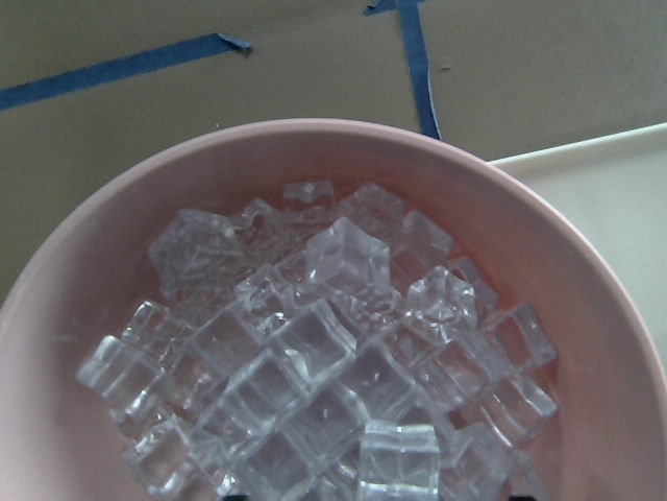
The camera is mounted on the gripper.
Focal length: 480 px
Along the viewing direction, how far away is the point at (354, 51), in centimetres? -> Approx. 22.8 cm
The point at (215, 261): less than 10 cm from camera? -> No
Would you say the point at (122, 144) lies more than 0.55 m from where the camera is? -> No
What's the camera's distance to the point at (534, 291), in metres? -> Approx. 0.173 m
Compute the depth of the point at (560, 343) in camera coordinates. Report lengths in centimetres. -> Approx. 17.3 cm
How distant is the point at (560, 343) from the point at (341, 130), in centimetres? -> Approx. 11.0 cm
